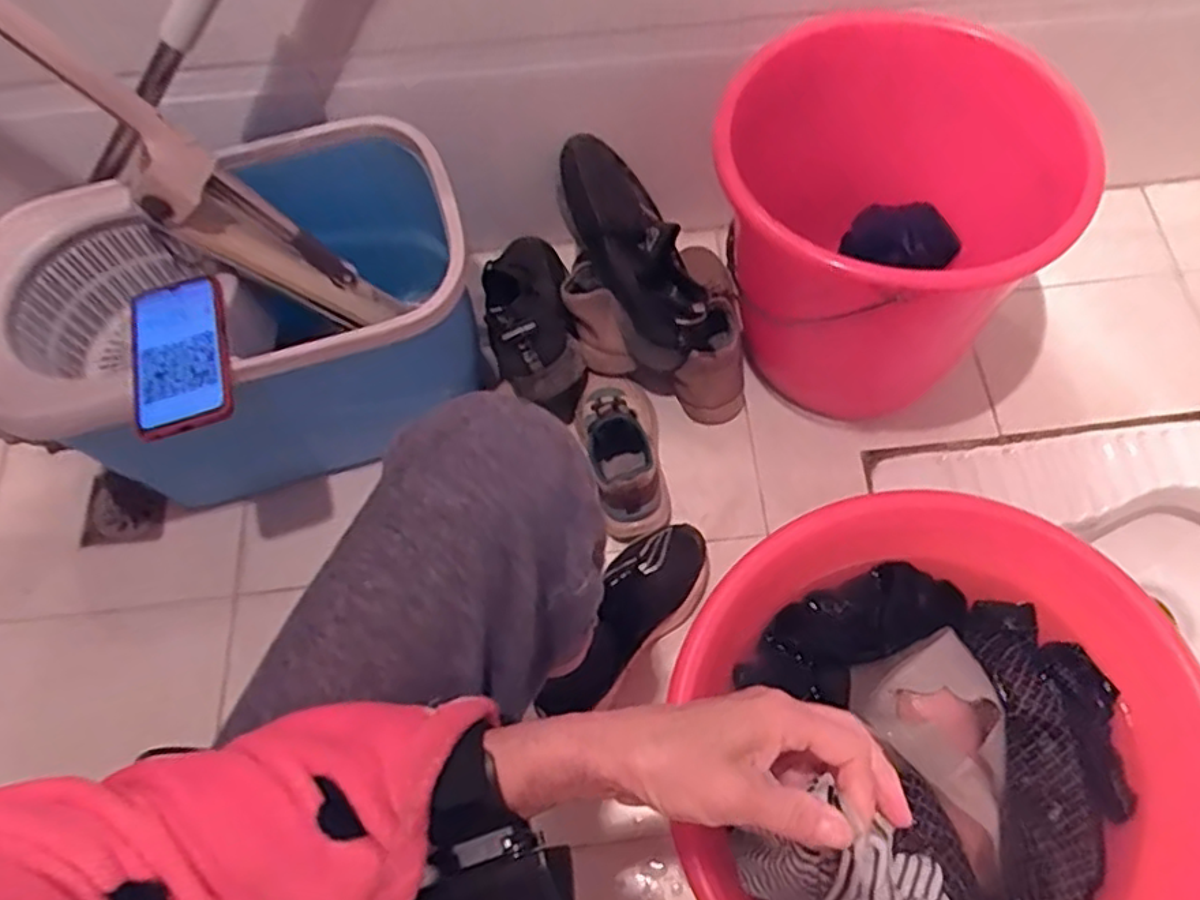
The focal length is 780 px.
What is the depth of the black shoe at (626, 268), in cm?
90.9
